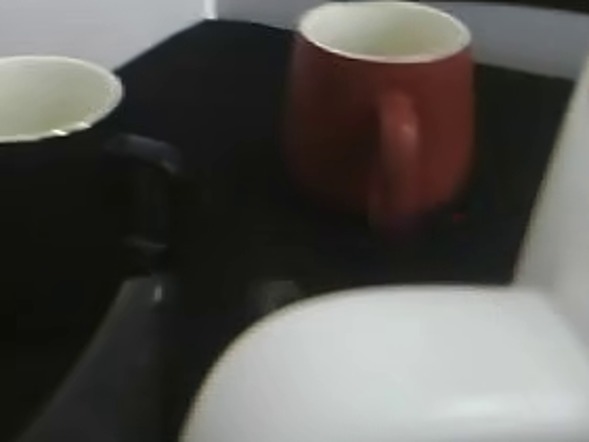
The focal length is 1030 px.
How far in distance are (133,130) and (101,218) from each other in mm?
169

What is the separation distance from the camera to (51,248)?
0.40m

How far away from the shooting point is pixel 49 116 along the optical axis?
435mm

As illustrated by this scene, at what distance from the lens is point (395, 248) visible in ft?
1.57

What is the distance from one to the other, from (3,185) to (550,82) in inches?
15.06

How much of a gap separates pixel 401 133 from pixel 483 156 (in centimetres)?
12.8

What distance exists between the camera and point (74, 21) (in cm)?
58.7

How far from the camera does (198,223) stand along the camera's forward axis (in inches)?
19.18

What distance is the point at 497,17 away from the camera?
66.1 cm

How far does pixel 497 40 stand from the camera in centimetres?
66.5

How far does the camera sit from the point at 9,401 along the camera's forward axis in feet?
1.24

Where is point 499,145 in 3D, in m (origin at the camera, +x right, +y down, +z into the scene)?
(0.110, -0.041, 0.570)

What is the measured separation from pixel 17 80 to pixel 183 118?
0.16m

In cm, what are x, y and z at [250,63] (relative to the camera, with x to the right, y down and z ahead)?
(-2.7, -10.0, 65.6)

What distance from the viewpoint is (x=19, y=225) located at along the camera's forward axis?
1.275 ft

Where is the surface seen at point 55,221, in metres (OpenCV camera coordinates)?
(-0.091, 0.001, 0.392)
